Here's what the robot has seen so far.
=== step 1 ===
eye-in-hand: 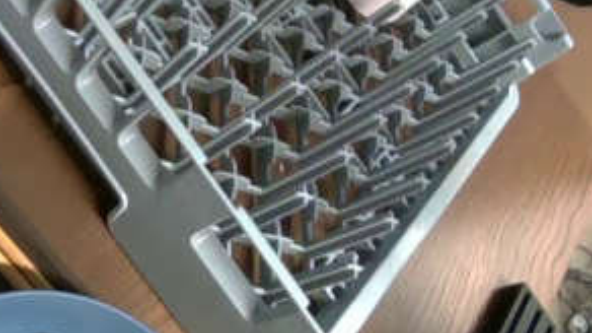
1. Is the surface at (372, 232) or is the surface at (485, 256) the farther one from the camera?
surface at (485, 256)
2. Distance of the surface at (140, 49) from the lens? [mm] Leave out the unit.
439
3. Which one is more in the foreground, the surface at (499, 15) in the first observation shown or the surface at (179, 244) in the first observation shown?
surface at (179, 244) in the first observation shown
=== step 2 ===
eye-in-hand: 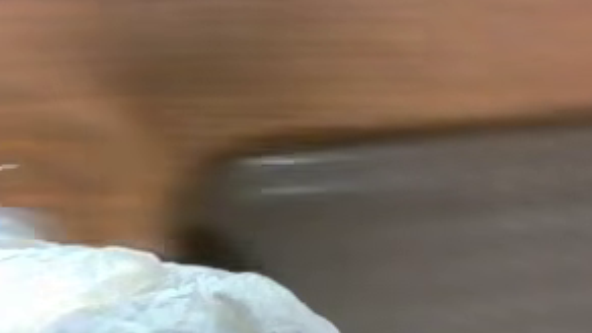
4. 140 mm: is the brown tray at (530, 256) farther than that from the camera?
yes
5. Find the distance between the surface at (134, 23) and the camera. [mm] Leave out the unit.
321
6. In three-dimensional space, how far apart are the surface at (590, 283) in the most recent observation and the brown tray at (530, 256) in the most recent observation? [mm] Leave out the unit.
27
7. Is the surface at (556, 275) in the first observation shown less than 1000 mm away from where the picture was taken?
yes
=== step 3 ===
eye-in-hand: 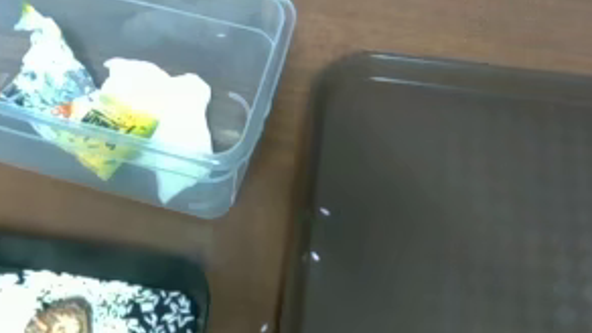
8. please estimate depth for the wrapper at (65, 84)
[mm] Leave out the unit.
466
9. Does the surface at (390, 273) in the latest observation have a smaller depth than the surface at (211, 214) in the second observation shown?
no
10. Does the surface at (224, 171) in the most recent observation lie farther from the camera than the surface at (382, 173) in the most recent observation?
no
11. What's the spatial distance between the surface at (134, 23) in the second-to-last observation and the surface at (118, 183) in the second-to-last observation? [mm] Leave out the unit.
82
